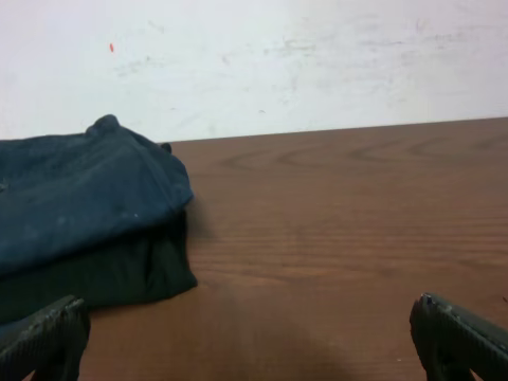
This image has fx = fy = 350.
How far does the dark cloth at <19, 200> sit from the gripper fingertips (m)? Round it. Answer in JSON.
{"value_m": 0.26}

